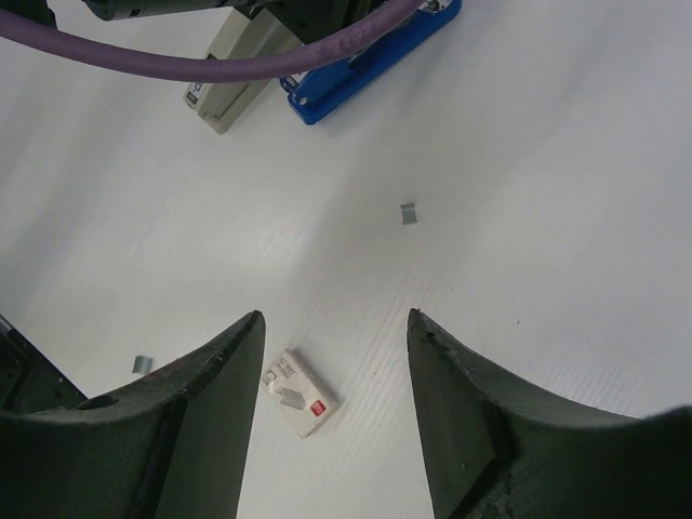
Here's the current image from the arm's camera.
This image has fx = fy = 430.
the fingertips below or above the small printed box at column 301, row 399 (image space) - above
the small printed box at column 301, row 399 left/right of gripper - left
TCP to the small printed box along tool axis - 3.3 cm
